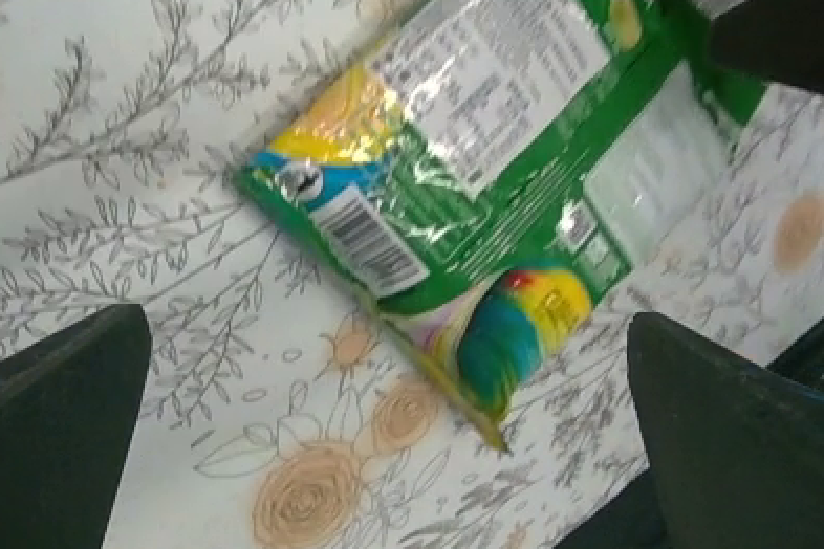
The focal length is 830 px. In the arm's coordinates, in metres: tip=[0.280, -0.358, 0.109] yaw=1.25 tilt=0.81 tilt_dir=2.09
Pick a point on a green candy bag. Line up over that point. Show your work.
Green candy bag: pixel (514, 147)
Where the gripper would land: (206, 218)
Error right in the image ≈ 0.082 m
Error up in the image ≈ 0.014 m
Image right, in the arm's axes = (cos(yaw), sin(yaw)) = (cos(1.25), sin(1.25)) = (0.315, 0.949)
Image up, in the arm's axes = (-sin(yaw), cos(yaw)) = (-0.949, 0.315)
Move = error right × image right + error up × image up = 0.082 × (0.315, 0.949) + 0.014 × (-0.949, 0.315) = (0.013, 0.082) m
New position = tip + move = (0.280, -0.358) + (0.013, 0.082) = (0.293, -0.276) m
Length of the move = √(0.013² + 0.082²) = 0.083 m
Lined up already (within 0.02 m)? 0.083 ≥ 0.02, so no
